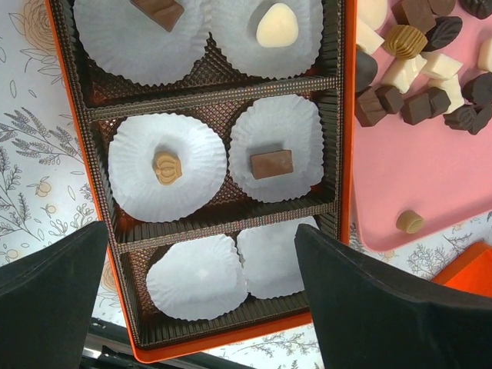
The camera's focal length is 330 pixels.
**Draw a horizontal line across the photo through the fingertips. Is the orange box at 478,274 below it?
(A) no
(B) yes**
B

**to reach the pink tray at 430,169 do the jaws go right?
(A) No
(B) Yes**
B

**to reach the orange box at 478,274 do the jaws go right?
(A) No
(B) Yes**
B

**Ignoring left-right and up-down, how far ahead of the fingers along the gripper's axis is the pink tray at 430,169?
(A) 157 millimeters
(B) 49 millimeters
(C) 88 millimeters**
A

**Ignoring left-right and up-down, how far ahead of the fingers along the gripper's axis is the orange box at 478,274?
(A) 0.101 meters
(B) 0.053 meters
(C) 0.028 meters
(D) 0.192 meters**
A

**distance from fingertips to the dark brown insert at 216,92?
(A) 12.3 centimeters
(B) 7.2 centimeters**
A

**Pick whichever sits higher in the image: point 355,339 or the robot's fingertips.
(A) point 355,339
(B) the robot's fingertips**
B

